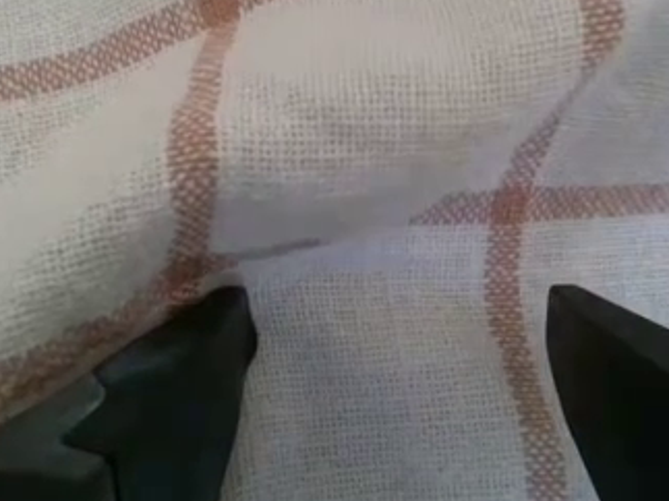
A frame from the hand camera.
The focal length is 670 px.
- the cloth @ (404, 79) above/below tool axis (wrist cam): 1.6 inches up
